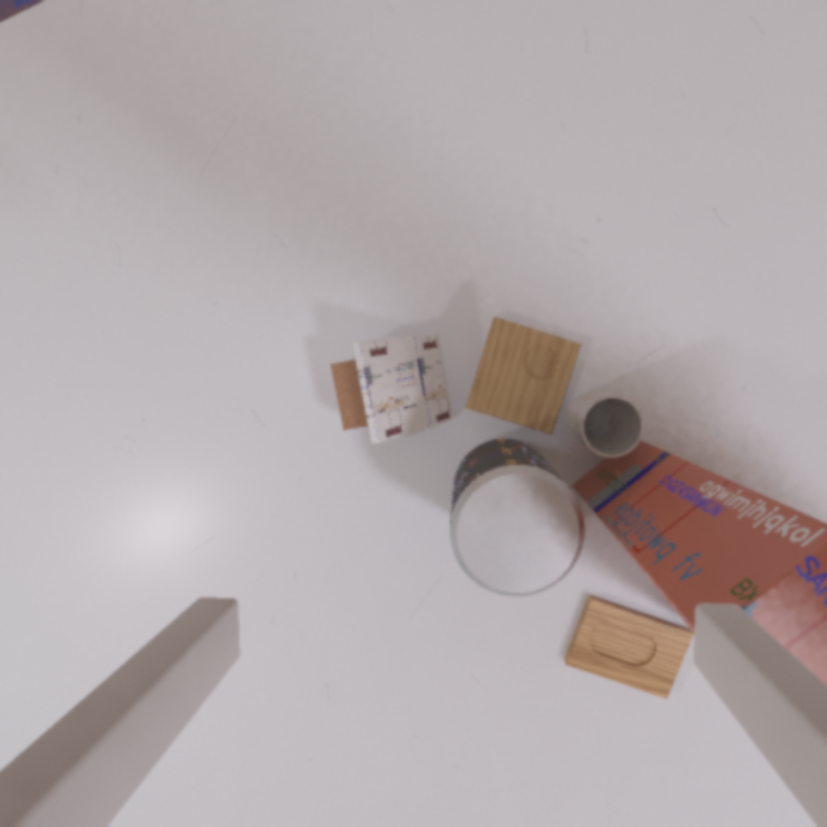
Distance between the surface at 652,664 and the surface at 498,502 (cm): 21.7
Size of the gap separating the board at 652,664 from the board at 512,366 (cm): 12.5
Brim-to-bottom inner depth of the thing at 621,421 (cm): 5.6
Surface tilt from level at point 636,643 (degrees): 0
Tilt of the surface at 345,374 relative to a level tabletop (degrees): 0
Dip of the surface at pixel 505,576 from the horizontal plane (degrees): 0
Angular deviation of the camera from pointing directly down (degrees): 8
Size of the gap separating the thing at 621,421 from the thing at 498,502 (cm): 2.5
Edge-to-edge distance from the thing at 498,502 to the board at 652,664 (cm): 6.7
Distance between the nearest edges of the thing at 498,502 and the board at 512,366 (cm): 1.1
